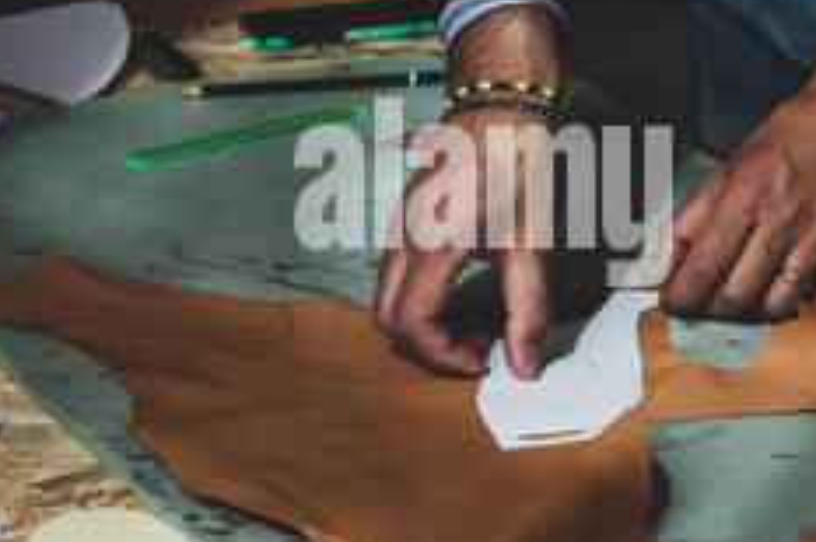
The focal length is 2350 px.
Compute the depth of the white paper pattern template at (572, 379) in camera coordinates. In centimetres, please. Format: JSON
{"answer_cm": 130.7}
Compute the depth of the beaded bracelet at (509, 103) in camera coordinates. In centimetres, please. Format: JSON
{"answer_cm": 144.6}
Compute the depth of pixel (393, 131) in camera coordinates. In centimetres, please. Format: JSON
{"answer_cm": 167.6}
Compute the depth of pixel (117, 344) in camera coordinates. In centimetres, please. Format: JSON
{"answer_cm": 133.8}
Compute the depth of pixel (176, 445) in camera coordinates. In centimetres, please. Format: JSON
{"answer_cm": 121.4}
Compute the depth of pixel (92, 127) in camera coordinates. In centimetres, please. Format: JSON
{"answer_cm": 167.1}
